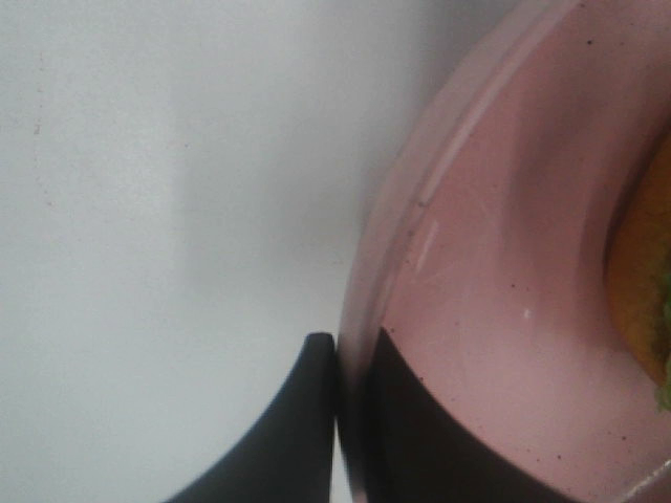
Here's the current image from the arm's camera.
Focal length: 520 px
Measured point to point, the golden-bunned burger at (645, 272) and the round pink plate at (493, 263) are 1.6 in apart.
In this image, the spot at pixel (7, 440) is behind the round pink plate at (493, 263) by roughly 2.2 in.
The distance of the spot at pixel (467, 237) from the spot at pixel (122, 60) is about 4.0 in.
In camera coordinates, the spot at pixel (177, 263) has a depth of 6.4 in.
The golden-bunned burger at (645, 272) lies at roughly 5.1 in from the camera.
Relative to the spot at pixel (657, 261), the spot at pixel (231, 93) is further back by 0.8 in.
The straight-line distance between the spot at pixel (231, 93) and the spot at pixel (7, 440) is 5.4 in.
